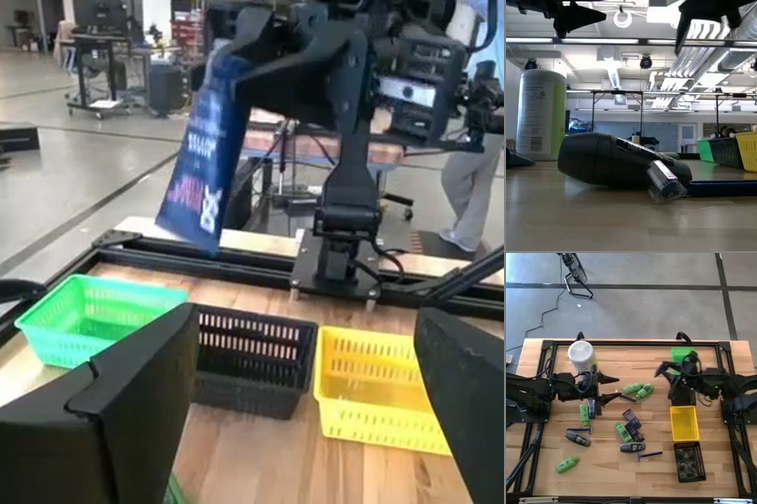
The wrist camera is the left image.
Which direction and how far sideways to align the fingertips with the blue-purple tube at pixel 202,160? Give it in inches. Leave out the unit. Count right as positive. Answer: -1.8
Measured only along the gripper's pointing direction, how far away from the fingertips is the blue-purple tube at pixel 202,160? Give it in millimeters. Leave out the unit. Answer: 150
